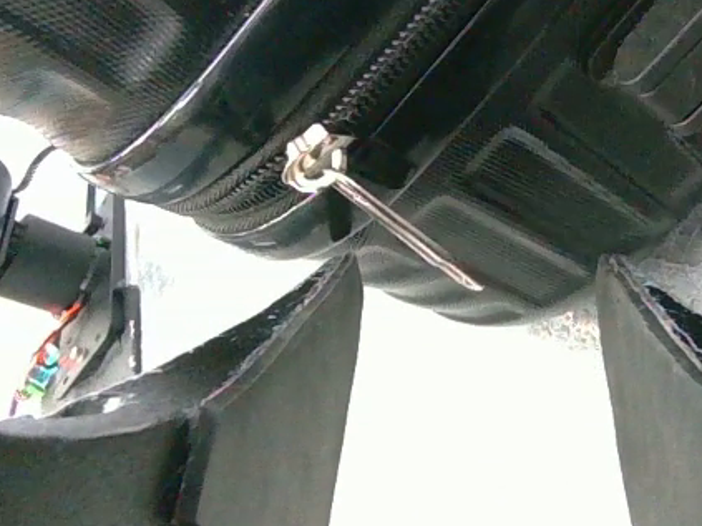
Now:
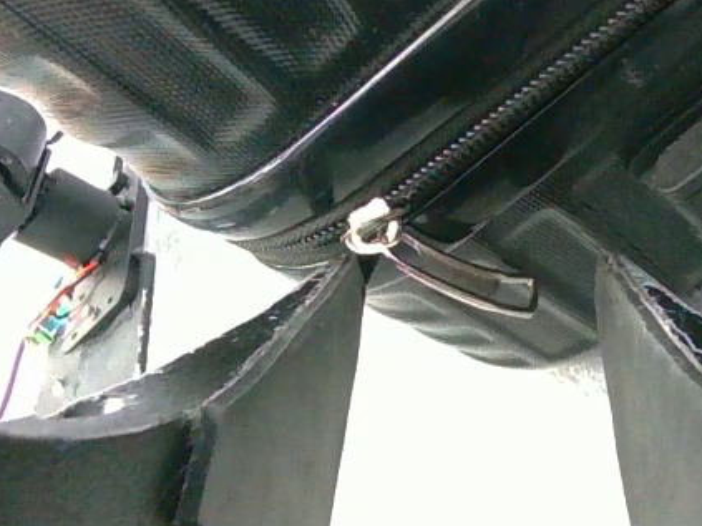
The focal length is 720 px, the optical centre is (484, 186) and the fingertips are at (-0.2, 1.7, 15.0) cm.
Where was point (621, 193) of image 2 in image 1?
[583, 96]
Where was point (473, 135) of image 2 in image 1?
[407, 35]
